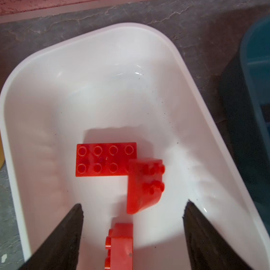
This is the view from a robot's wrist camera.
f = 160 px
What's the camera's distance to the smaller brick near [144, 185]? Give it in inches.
5.7 in
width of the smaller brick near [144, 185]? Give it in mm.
36 mm
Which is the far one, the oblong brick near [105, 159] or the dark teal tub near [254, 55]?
the dark teal tub
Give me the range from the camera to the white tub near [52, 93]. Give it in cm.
17.9 cm
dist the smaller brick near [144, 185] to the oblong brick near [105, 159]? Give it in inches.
1.9 in
